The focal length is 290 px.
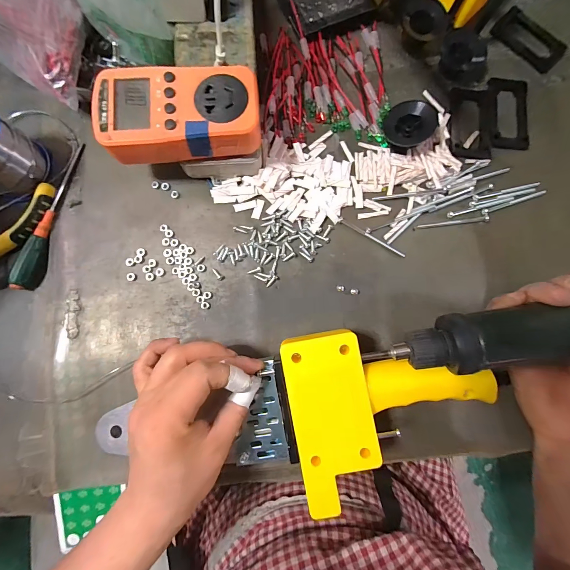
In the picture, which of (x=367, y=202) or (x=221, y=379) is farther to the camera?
(x=367, y=202)

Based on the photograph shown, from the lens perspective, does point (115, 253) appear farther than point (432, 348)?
Yes

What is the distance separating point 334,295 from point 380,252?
6.1 centimetres

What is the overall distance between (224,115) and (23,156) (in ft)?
0.614

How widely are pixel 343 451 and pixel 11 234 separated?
33.9cm

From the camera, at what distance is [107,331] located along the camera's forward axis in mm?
264

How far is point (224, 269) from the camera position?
278 mm

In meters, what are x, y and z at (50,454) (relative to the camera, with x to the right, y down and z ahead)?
(-0.200, 0.144, 0.248)

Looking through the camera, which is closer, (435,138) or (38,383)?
(38,383)

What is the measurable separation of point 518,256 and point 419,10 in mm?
273

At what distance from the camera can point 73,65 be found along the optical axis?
23.4cm

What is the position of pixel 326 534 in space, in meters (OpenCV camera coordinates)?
(0.037, 0.222, 0.258)

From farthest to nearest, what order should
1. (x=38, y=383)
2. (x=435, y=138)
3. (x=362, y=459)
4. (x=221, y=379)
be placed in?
(x=435, y=138), (x=38, y=383), (x=362, y=459), (x=221, y=379)

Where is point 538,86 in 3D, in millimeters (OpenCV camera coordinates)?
(276, -216, 316)

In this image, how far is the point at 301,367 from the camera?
21.9cm

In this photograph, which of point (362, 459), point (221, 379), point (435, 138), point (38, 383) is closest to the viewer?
point (221, 379)

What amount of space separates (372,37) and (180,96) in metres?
0.231

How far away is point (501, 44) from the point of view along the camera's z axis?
321 mm

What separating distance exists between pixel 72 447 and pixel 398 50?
1.656 ft

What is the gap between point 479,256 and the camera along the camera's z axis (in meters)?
0.287

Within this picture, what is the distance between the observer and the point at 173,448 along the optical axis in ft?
0.568

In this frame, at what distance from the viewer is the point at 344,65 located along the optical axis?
1.015 ft

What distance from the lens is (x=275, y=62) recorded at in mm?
302
